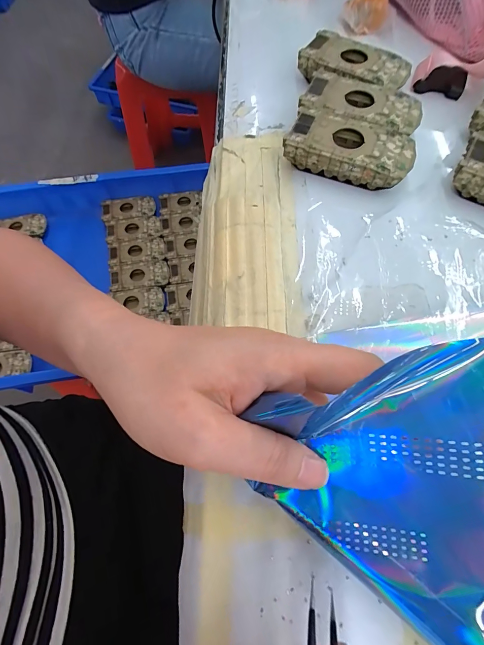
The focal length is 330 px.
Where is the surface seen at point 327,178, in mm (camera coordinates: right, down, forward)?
(71, -120, 270)

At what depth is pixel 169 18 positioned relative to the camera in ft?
2.230

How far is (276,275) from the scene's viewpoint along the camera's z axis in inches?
8.92

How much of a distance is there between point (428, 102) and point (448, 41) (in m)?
0.092

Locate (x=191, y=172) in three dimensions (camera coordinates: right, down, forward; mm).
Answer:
(-94, -275, 598)

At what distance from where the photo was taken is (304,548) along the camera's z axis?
165mm

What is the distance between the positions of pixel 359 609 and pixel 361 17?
497 millimetres

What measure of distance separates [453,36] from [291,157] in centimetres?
24.6

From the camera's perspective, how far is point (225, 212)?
0.824 feet

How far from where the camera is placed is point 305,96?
0.273 metres

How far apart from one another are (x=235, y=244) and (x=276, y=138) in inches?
4.89

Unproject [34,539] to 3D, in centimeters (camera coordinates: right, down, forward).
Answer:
(-14.9, 15.6, 23.5)

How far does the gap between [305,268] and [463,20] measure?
0.326 metres

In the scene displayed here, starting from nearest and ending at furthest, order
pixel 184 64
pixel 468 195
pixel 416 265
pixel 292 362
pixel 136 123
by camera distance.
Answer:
pixel 292 362 → pixel 416 265 → pixel 468 195 → pixel 184 64 → pixel 136 123

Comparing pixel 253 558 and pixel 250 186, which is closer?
pixel 253 558

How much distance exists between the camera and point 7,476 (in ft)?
0.801

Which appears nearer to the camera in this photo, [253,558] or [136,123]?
[253,558]

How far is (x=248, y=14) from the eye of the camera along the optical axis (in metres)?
0.398

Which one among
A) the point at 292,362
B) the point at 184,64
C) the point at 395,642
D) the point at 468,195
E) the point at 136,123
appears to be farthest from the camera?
the point at 136,123

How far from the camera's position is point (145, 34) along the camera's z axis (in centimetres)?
68.4

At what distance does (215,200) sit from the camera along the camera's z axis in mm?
263

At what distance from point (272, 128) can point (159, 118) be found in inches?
46.61

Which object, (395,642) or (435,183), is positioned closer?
(395,642)
